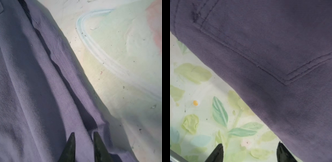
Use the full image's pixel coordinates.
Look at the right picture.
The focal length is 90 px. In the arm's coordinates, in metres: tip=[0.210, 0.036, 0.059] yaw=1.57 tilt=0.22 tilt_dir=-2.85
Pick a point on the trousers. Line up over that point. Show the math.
Trousers: pixel (308, 88)
Where the gripper would land: (251, 117)
Offset right in the picture ≈ 0.063 m
Offset up in the picture ≈ 0.051 m
Picture right, in the arm's axes = (cos(yaw), sin(yaw)) = (cos(1.57), sin(1.57)) = (0.001, 1.000)
Picture up, in the arm's axes = (-sin(yaw), cos(yaw)) = (-1.000, 0.001)
Move = offset right × picture right + offset up × picture up = 0.063 × (0.001, 1.000) + 0.051 × (-1.000, 0.001) = (-0.051, 0.063) m
Target = tip + move = (0.210, 0.036) + (-0.051, 0.063) = (0.159, 0.099) m
Length of the move = √((-0.051)² + 0.063²) = 0.081 m
Already lined up (within 0.02 m)? 0.081 ≥ 0.02, so no
